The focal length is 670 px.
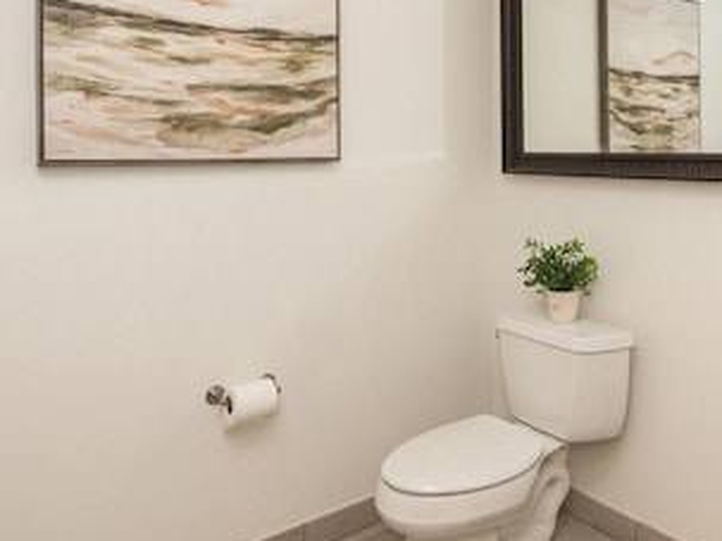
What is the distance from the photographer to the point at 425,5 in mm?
2173

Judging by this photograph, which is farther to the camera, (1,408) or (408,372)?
(408,372)

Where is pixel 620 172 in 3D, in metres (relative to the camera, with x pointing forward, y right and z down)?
(1.88, 0.77, -0.29)

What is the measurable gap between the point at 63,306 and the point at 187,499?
0.62 m

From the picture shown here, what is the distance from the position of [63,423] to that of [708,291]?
1.64m

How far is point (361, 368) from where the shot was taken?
2.23 meters

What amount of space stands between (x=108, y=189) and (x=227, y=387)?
2.01 ft

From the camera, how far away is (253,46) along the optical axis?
1887 millimetres

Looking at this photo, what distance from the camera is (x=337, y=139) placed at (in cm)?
206

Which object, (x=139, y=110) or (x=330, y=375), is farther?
(x=330, y=375)

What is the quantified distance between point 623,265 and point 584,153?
37cm

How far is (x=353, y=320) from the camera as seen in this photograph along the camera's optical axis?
7.21 ft

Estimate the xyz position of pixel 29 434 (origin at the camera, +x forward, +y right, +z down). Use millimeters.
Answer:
(1805, -733, 360)

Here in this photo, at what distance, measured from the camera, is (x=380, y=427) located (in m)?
2.31

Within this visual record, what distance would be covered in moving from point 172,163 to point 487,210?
1106 millimetres

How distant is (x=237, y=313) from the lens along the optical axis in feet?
6.58

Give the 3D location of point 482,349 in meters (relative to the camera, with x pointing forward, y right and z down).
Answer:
(2.50, 0.46, 0.28)

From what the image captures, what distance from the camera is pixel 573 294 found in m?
2.00

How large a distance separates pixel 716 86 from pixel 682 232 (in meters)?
0.41

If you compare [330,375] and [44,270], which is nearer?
[44,270]

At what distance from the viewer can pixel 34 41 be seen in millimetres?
1668
